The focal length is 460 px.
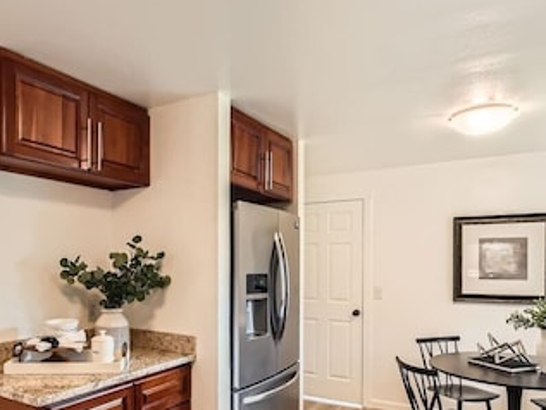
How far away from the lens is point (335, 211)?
463 cm

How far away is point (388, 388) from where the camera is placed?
4.17m

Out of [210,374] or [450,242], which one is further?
[450,242]

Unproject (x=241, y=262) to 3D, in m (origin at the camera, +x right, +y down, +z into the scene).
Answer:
(-0.18, 0.33, 2.49)

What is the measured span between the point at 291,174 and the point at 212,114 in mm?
1029

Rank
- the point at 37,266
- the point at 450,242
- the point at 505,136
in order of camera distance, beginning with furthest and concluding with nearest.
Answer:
the point at 450,242
the point at 505,136
the point at 37,266

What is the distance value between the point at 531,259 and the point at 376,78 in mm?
2419

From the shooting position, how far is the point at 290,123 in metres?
3.07

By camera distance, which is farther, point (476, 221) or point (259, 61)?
point (476, 221)

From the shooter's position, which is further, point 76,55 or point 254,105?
point 254,105

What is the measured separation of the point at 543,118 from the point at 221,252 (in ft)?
7.25

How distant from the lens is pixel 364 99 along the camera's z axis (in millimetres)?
2677

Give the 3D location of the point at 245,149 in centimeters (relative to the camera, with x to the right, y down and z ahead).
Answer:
(-18, -32, 280)

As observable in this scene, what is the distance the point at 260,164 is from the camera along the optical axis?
9.69ft

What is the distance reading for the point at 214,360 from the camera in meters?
2.29

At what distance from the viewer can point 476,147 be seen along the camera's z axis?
12.5 ft

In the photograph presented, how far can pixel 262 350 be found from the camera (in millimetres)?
2598

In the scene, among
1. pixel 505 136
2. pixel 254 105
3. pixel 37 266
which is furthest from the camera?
pixel 505 136

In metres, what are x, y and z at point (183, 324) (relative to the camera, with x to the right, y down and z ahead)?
(-0.50, 0.66, 2.41)

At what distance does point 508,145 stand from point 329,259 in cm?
176

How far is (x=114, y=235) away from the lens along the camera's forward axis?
106 inches

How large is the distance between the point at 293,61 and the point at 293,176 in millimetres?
1310

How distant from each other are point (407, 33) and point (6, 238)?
2012 millimetres
